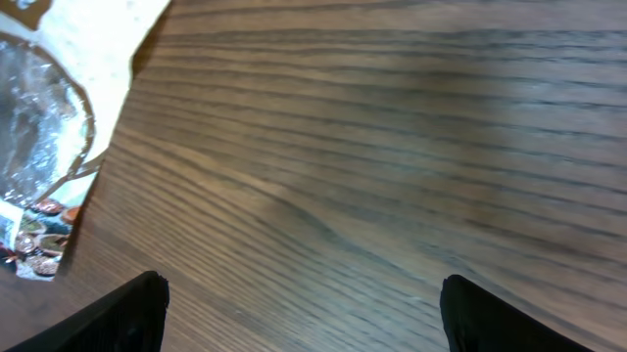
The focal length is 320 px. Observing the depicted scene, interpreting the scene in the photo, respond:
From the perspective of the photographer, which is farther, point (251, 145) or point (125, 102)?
point (125, 102)

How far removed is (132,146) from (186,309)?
0.328 ft

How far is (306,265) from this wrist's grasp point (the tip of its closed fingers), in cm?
5.3

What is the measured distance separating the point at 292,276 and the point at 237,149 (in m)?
0.066

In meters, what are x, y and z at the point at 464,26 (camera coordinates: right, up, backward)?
(0.052, 0.050, -0.107)

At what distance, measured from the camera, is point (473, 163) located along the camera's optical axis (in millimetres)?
112

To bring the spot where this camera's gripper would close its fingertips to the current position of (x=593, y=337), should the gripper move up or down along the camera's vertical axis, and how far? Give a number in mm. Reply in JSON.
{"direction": "down", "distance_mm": 20}

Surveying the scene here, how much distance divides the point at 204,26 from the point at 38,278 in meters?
0.207

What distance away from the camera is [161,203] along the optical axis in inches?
7.05

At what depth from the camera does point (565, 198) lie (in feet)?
0.338

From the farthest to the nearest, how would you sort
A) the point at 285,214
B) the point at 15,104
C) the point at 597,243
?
the point at 15,104 → the point at 285,214 → the point at 597,243

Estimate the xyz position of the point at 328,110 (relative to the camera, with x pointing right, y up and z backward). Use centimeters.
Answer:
(0.7, 2.6, -13.1)

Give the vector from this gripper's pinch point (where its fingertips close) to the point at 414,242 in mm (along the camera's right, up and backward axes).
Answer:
(41, 8, -30)

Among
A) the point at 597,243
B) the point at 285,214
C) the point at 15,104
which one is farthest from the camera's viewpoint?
the point at 15,104

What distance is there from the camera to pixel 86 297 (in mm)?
226

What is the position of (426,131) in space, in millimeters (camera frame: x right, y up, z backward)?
(43, 16, -117)

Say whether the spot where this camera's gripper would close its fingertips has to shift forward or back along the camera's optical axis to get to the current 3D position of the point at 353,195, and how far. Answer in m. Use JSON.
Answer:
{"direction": "forward", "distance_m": 0.038}

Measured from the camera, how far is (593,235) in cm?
10.2

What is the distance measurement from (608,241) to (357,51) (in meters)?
0.106

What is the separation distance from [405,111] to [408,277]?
0.066m

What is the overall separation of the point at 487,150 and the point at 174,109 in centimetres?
14.5

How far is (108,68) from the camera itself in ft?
0.542

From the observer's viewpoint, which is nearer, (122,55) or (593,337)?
(593,337)

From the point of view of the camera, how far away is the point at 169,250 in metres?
0.183

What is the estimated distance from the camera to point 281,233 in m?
0.150

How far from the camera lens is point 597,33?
94 millimetres

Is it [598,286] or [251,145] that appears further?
[251,145]
